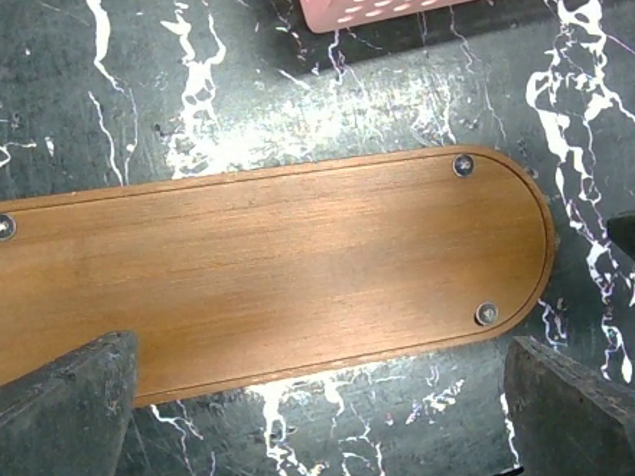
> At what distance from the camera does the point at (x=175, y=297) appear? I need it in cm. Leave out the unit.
29.0
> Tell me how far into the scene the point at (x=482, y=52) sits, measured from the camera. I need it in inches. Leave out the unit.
13.6
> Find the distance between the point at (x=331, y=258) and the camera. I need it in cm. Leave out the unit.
30.1
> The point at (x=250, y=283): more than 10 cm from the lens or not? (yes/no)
Yes
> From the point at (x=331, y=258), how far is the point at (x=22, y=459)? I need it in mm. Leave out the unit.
215
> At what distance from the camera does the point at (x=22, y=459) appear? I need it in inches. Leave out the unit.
3.7
